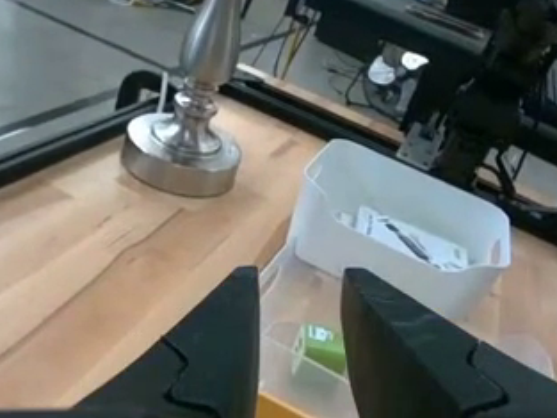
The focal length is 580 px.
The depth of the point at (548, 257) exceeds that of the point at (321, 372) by 0.277m.
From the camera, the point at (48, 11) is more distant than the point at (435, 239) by 2.695m.
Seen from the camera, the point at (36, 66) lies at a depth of 2.682m.
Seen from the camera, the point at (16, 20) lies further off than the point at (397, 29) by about 1.890m.
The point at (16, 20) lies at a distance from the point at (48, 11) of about 0.280m.
